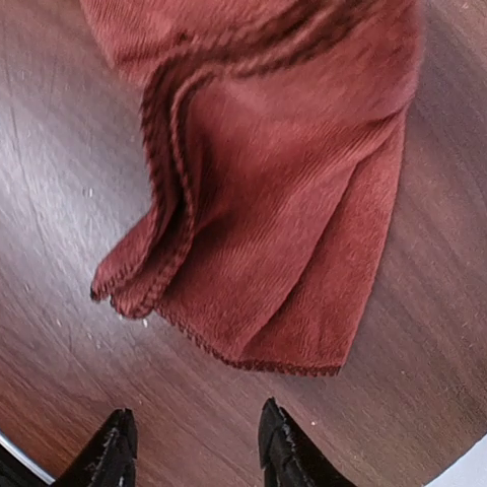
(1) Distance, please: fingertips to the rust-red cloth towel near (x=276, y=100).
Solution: around 118 millimeters
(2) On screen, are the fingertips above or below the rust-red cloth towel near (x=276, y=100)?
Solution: below
